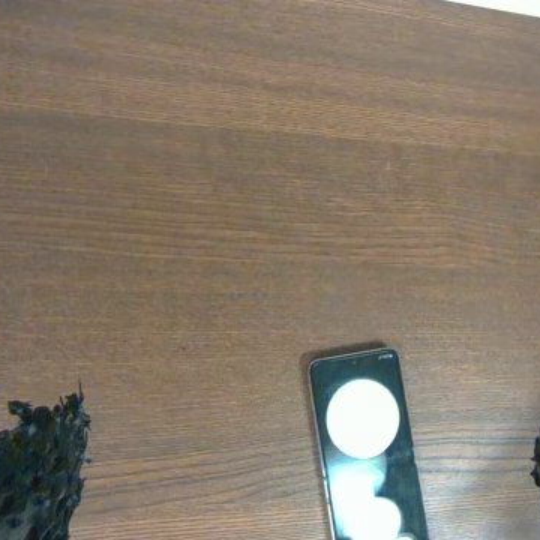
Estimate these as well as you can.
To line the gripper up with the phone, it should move 3.8 cm to the right and 22.5 cm down.
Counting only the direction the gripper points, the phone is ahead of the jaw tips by 18.6 cm.
